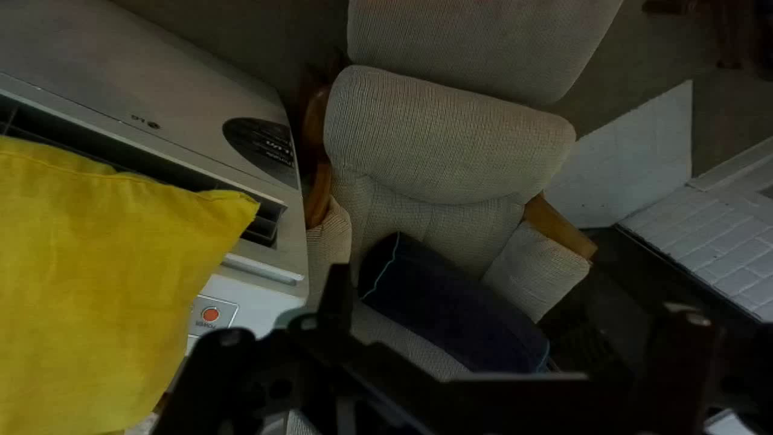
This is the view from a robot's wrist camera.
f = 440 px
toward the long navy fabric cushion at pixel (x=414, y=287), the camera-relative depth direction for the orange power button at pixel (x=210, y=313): farther
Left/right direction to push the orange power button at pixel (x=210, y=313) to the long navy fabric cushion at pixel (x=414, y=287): right.
